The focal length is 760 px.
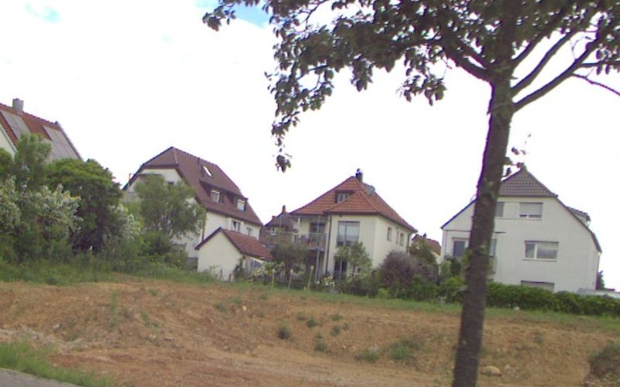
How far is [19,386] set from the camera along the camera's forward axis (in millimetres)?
8735

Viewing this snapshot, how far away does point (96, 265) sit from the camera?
137 ft

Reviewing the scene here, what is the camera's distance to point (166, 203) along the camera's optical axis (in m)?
58.2

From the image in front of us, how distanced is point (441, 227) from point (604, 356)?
38716mm

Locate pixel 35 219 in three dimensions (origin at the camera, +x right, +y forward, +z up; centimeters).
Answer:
(-1424, 3819, -115)

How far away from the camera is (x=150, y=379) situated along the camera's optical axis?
11.7 meters

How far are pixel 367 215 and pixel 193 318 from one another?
135 ft

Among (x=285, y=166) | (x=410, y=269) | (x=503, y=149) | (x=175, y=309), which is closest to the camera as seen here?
(x=503, y=149)

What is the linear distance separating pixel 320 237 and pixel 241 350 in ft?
142

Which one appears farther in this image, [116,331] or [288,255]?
[288,255]

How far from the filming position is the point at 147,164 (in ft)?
231

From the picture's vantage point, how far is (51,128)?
5914cm

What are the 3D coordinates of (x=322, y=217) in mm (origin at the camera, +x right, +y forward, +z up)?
(852, 63186, -1943)

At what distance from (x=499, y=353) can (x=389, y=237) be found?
44.7 metres

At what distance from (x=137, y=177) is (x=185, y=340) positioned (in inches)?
2097

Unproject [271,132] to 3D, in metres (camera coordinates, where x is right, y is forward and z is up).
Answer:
(-0.31, 5.91, 0.44)

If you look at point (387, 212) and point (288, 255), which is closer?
point (288, 255)

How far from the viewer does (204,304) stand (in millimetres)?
25983

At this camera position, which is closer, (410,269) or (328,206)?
(410,269)

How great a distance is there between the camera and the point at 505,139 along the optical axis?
481 centimetres

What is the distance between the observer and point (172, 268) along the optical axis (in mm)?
45545

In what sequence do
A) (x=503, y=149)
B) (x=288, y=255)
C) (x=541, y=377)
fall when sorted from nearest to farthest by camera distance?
(x=503, y=149) → (x=541, y=377) → (x=288, y=255)

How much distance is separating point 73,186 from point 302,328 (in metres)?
23.5
